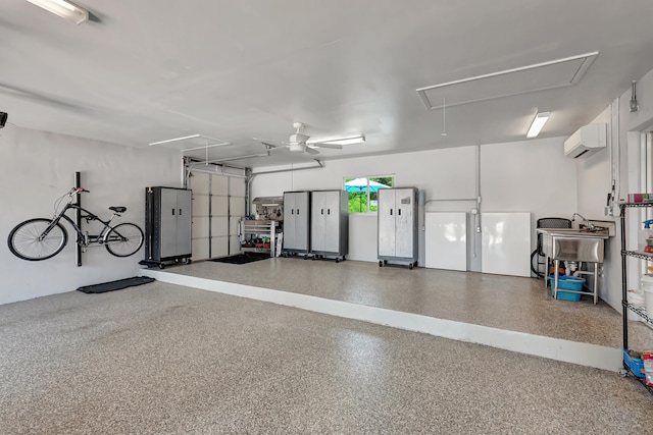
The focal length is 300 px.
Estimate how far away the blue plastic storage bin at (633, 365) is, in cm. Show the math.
Opposite edges: (632, 350), (634, 376)
True size ≈ 20.6 cm
Apparent size = √((634 − 632)² + (376 − 350)²) = 26 px
Distance = focal length × true size ÷ apparent size = 300 × 20.6 ÷ 26 = 237.7 cm
